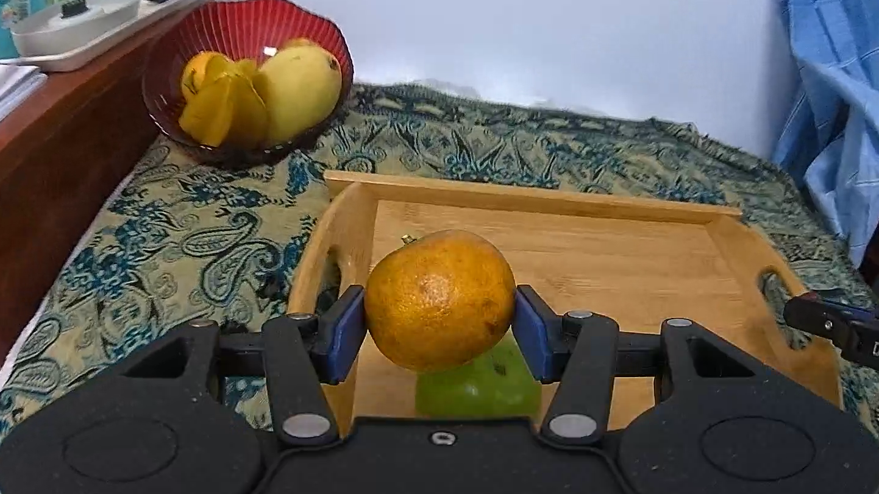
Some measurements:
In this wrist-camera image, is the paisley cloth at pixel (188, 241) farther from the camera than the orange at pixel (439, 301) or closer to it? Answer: Farther.
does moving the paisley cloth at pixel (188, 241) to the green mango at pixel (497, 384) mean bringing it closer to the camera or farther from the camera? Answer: Closer.
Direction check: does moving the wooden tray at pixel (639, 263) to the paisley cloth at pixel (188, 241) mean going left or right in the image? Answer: Left.
